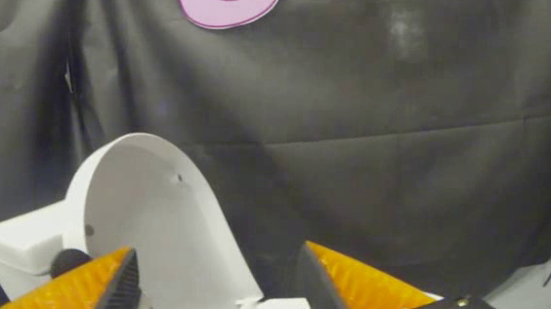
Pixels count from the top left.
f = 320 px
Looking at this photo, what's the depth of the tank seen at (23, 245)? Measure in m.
Looks like 0.213 meters.
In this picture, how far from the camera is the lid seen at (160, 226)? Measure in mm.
Close to 412 millimeters.
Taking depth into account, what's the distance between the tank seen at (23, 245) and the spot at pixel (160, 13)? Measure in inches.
Straight line: 29.3 inches.
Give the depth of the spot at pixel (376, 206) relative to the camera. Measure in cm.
73.7 centimeters, roughly.
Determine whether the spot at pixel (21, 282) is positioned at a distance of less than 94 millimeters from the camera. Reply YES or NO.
NO
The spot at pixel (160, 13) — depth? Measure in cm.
Depth: 72.8 centimeters.
